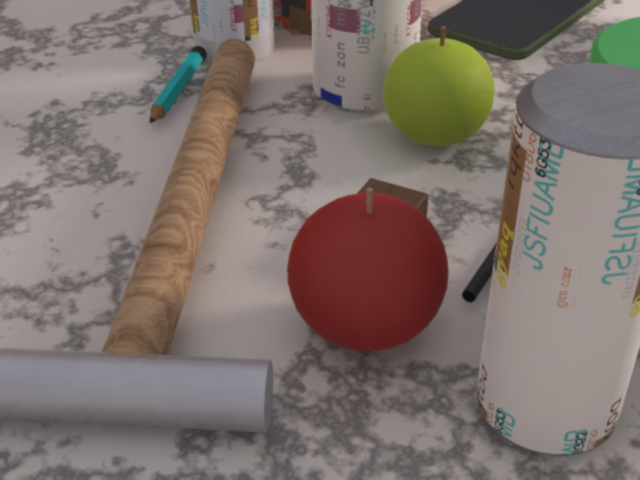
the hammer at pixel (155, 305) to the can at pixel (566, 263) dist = 16.6 cm.
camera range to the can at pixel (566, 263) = 27.0 cm.
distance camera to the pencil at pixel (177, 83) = 54.1 cm.
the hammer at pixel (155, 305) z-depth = 35.8 cm.
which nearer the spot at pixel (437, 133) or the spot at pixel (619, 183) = The spot at pixel (619, 183).
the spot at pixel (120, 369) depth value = 32.6 cm.
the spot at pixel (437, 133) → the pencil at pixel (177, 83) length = 16.8 cm.
